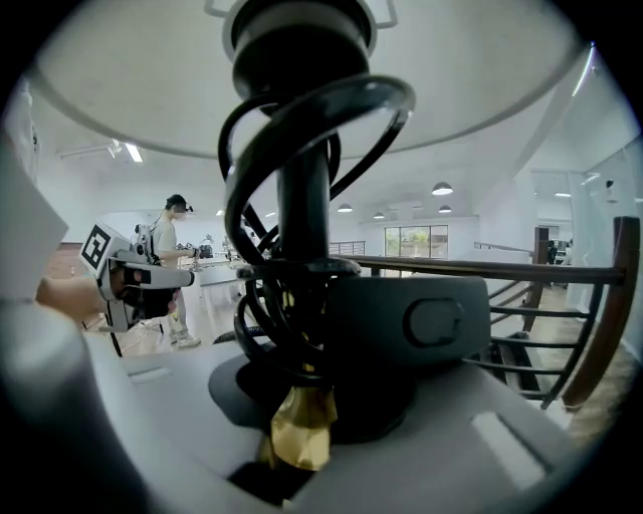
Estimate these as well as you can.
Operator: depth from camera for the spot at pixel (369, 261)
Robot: approximately 1.063 m
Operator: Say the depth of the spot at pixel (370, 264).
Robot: approximately 1.054 m
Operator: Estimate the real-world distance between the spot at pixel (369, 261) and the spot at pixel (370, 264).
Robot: approximately 0.023 m
